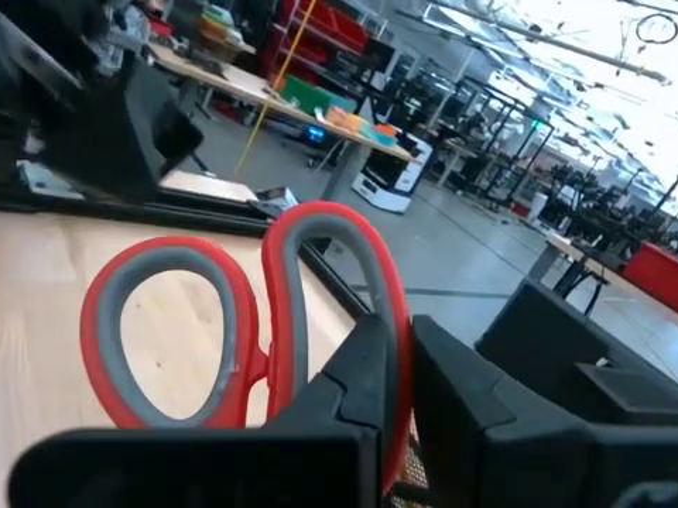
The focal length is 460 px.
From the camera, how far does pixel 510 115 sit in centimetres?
513.9

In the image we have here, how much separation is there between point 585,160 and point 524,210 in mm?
811

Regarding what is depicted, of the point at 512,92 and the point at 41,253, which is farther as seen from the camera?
the point at 512,92

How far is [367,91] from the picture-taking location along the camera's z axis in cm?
449.8

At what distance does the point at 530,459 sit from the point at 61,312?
15.78 inches

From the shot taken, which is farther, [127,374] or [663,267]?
[663,267]

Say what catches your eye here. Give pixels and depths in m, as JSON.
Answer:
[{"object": "scissors", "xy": [249, 339], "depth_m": 0.099}]

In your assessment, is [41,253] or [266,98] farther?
[266,98]

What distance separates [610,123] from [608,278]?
311.5 centimetres

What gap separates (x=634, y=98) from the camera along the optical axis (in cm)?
446.4

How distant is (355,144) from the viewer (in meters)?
3.071

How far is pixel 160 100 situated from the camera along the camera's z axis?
0.196 metres

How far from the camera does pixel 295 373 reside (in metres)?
0.095

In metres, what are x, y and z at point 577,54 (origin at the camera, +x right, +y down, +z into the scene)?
(2.514, -2.109, 4.729)

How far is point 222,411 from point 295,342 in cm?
2.0

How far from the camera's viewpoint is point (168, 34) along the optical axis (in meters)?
2.184

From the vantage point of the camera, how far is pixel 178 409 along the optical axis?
0.337m

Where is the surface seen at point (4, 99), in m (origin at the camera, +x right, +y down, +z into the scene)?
(-0.077, -0.036, 0.106)
